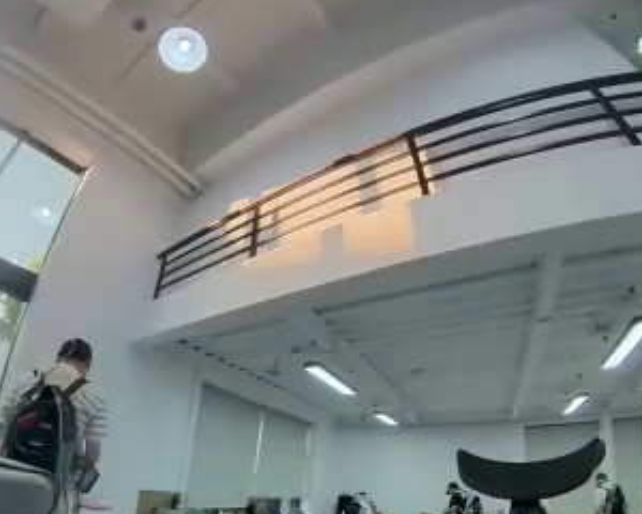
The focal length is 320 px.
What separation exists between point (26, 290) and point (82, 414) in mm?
2400

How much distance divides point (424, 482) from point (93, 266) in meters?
6.585

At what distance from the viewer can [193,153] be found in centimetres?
466.3

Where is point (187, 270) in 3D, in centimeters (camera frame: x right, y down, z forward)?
(-154.3, 11.1, 361.6)

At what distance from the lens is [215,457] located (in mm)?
3832

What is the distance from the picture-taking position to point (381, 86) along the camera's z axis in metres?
3.759

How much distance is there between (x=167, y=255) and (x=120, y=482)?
9.516 ft

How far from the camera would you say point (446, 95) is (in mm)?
3217

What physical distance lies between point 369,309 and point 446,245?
3.922ft

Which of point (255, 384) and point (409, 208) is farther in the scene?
point (255, 384)

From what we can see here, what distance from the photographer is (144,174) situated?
13.848 ft

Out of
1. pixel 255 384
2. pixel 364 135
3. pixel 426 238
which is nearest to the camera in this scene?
pixel 426 238

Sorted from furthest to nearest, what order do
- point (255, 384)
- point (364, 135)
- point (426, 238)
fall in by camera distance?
point (255, 384)
point (364, 135)
point (426, 238)

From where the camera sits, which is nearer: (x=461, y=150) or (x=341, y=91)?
(x=461, y=150)

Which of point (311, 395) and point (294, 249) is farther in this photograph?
point (311, 395)

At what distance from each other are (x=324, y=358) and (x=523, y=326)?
7.330ft

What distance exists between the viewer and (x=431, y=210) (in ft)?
6.991

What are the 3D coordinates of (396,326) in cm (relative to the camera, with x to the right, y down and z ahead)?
(77.0, 66.0, 326.5)

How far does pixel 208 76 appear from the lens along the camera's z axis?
4385 millimetres

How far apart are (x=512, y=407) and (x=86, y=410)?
6.412 metres

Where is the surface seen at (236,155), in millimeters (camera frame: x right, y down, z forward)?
(-1070, -1404, 4386)

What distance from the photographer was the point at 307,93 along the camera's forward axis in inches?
153.64

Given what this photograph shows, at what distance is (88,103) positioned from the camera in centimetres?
335.8
